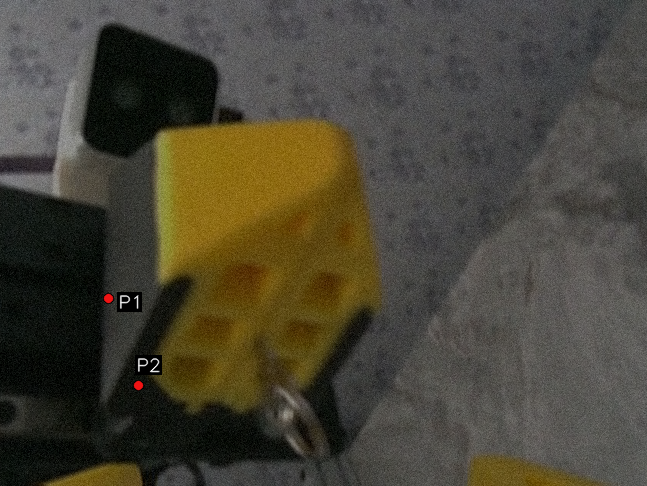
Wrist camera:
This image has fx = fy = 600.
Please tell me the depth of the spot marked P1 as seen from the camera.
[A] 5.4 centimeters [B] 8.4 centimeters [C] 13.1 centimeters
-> C
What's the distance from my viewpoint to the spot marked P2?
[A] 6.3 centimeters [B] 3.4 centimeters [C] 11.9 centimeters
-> C
